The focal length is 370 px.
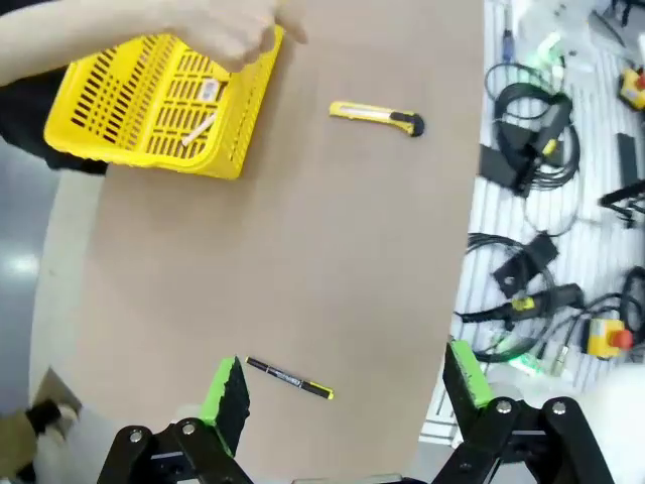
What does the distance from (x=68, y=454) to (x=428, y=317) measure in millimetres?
1969

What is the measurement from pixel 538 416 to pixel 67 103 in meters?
0.54

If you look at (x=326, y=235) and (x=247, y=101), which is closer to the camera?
(x=247, y=101)

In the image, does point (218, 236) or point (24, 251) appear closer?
point (218, 236)

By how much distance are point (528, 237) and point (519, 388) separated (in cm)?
28.9

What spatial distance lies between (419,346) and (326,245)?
0.19 metres

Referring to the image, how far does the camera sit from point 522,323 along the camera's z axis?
0.59m

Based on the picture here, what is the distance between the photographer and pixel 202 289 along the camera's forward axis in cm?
51.5

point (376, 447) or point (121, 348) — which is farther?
point (121, 348)

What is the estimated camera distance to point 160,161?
1.093 feet

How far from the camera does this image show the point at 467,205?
0.50 metres

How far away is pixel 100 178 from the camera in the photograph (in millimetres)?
1530

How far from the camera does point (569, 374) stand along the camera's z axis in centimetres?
56.5

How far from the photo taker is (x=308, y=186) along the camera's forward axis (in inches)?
20.46

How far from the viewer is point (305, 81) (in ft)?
1.77

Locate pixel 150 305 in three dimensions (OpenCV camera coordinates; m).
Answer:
(-0.262, 0.093, 0.519)

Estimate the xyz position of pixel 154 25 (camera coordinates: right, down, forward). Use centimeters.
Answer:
(-14.4, -19.1, 25.5)

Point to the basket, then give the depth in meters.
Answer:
(152,106), 0.538 meters
